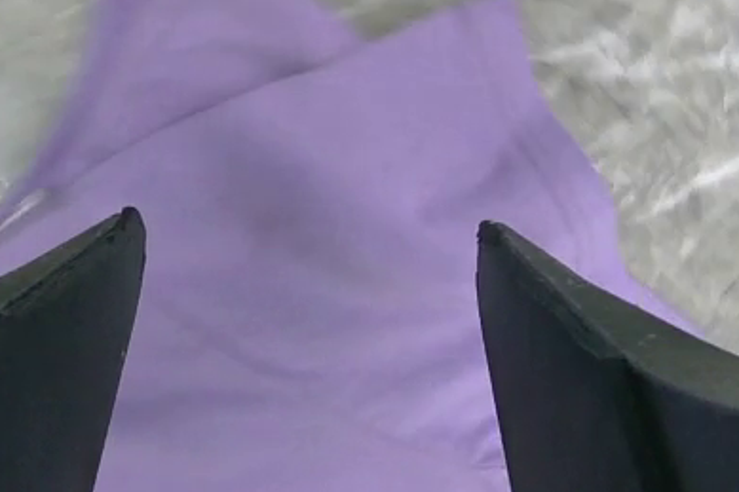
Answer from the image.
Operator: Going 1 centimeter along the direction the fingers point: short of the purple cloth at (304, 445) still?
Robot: yes
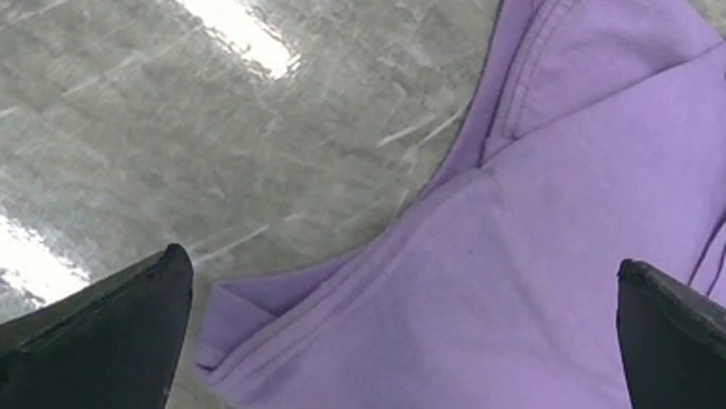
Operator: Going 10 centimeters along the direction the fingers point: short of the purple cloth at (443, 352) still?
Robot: no
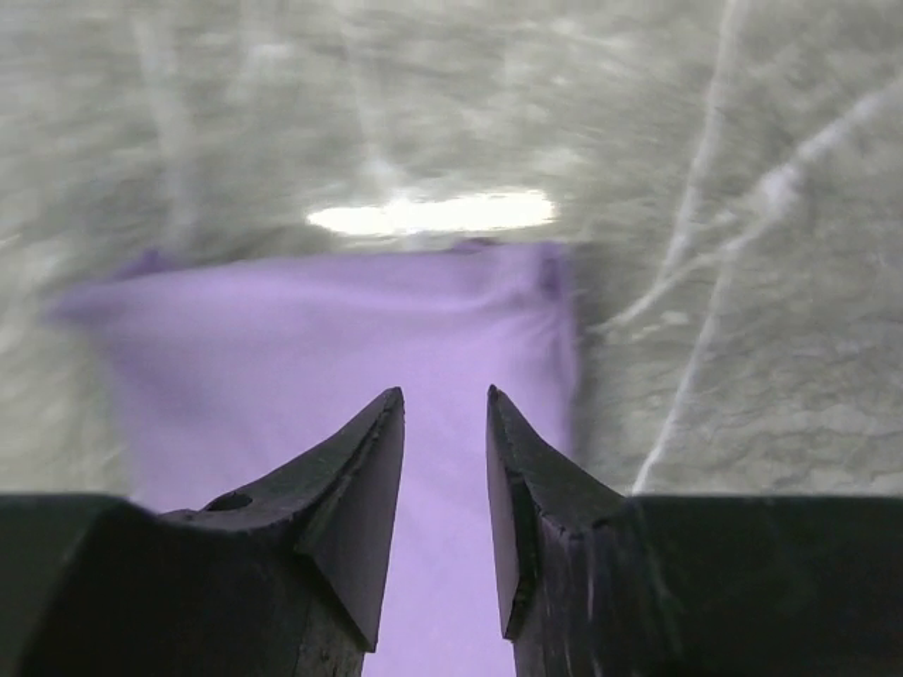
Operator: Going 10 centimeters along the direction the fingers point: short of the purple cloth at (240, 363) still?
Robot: no
